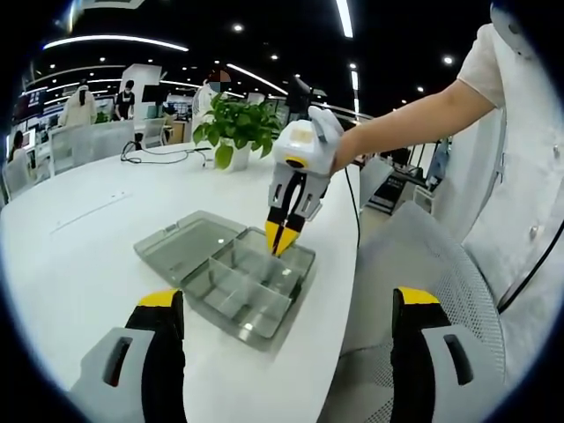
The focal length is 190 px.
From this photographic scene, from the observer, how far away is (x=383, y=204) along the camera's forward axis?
285.1 centimetres

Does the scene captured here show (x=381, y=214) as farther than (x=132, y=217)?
Yes

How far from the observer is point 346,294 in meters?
0.26

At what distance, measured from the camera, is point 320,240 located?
1.278 feet

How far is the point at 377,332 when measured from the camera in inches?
7.31

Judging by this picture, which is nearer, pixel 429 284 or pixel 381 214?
pixel 429 284

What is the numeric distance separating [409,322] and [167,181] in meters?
0.62

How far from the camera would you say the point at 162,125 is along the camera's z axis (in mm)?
2185

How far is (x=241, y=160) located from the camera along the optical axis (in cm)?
70.3

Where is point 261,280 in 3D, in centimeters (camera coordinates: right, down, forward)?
(-3.6, 10.1, 25.3)

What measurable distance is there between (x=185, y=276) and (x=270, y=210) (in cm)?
14.6

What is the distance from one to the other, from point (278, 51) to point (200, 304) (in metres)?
4.82

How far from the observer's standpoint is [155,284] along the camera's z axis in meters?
0.19

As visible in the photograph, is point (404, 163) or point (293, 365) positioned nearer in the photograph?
point (293, 365)

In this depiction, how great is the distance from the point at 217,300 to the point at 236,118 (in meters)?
0.61

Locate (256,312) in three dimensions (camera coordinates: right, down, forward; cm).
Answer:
(-3.6, 12.6, 20.4)

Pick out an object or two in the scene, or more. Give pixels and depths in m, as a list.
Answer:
- box [221,292]: 0.219 m

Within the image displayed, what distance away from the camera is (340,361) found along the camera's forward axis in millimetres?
165
